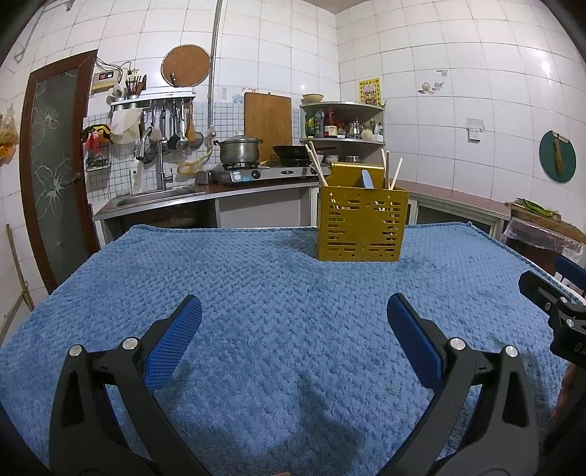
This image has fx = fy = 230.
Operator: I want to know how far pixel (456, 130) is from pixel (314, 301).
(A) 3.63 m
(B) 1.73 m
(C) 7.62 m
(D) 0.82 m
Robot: B
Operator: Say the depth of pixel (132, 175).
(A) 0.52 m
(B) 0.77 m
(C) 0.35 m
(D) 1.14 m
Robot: D
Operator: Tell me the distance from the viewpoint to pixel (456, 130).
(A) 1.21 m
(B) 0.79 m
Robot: A
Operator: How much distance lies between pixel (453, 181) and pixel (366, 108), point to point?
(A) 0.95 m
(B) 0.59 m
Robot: A
